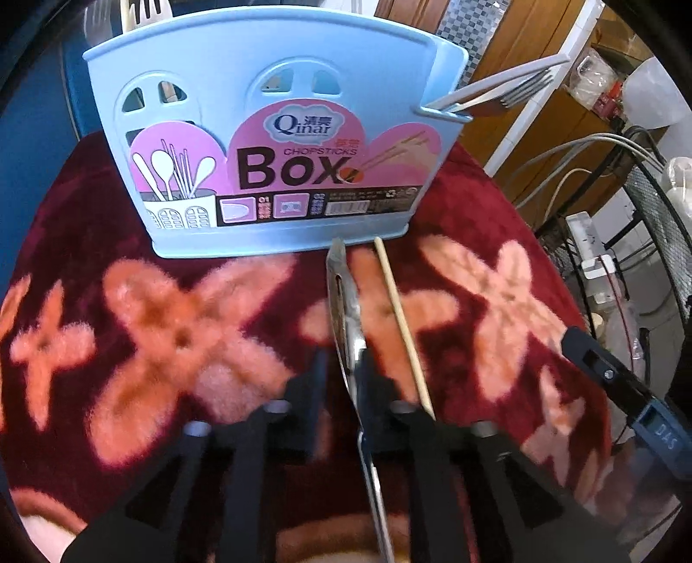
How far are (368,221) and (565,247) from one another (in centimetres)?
41.6

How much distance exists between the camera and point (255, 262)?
0.158 metres

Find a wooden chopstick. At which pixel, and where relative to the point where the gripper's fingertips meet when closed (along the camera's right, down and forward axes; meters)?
(399, 320), offset (0.032, -0.016, 0.022)

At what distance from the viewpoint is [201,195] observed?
0.112 m

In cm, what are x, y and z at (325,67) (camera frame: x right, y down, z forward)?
(-0.7, -8.1, 7.3)

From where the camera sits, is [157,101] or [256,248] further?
[256,248]

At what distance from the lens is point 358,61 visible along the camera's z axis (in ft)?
0.238

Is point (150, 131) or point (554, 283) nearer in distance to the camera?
point (150, 131)

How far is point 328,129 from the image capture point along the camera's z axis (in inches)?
3.89

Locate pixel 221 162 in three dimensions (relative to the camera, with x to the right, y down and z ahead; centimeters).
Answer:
(-5.4, -5.5, 9.9)

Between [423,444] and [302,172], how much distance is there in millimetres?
121

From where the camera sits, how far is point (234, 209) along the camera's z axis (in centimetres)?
12.7

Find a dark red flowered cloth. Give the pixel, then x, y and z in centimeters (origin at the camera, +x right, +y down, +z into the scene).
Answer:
(129, 328), at (-12.4, 2.3, 11.5)

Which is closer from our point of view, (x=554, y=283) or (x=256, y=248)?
(x=256, y=248)

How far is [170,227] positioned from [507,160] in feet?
5.023

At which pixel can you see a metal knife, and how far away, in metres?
[346, 303], 0.141 metres

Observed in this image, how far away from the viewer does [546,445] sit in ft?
0.420

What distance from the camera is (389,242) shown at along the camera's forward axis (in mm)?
193

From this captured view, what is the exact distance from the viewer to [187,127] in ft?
0.257

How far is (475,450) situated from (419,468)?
0.022 metres
